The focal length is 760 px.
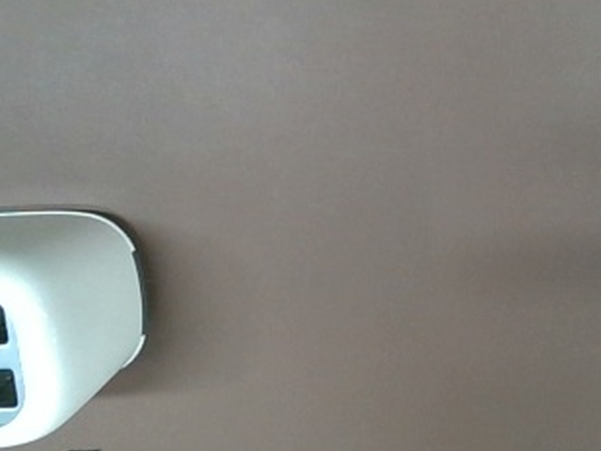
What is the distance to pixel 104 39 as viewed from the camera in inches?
23.71

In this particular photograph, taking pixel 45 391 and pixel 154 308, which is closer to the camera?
pixel 45 391

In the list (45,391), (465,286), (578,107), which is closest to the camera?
(45,391)

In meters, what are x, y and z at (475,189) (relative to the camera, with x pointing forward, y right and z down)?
(0.586, 0.139, -0.028)

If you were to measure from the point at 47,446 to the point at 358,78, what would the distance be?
414mm

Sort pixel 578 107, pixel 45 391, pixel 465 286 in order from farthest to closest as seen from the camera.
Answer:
pixel 465 286
pixel 578 107
pixel 45 391

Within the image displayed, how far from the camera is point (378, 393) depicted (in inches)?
24.76

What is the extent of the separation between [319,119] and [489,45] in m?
0.142

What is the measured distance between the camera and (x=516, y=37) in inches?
22.04

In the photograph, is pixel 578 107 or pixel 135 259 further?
pixel 135 259

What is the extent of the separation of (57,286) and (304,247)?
197mm

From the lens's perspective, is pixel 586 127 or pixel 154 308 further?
pixel 154 308

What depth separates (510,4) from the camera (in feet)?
1.825

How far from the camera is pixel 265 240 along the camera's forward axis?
61.6cm

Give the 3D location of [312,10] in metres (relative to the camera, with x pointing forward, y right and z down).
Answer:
(0.577, 0.010, -0.165)

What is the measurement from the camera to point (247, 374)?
2.100ft

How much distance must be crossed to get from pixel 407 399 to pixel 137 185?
28.3 centimetres

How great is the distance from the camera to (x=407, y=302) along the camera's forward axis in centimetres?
61.0

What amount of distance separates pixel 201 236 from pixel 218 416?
157mm

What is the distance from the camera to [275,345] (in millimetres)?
632

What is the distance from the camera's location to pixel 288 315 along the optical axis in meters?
0.626

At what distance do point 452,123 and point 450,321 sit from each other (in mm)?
161

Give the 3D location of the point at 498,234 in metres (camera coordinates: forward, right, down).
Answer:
(0.590, 0.159, 0.007)
